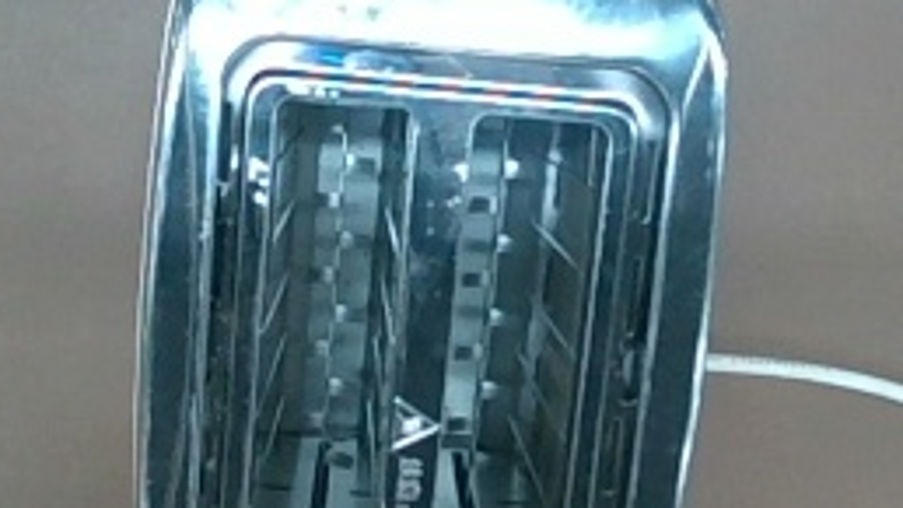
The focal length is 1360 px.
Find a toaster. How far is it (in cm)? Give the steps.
Position in the image: (418, 387)
Endpoints: (140, 302), (704, 354)
Size in the image = sqrt((704 - 140)**2 + (354 - 302)**2) = 566 px
Actual size ~ 15.6 cm
Depth = focal length * actual size / size in the image = 1360 * 15.6 / 566 = 37.5 cm
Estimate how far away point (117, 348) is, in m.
0.550
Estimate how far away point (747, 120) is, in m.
0.543
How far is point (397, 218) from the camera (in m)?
0.380
